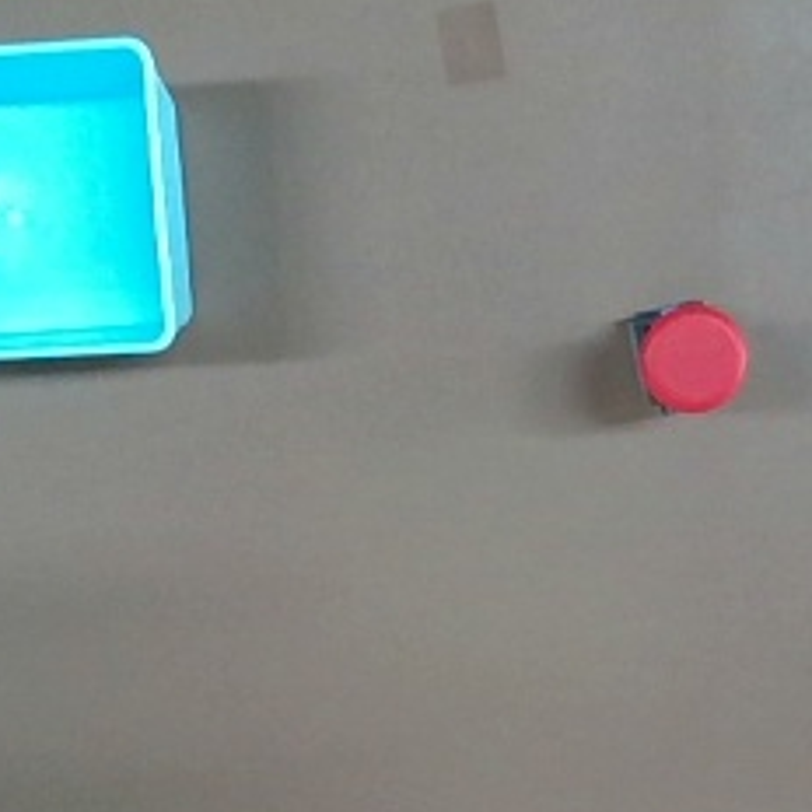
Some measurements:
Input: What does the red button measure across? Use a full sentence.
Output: To fit around the red button, the fingers should spread 3.9 cm.
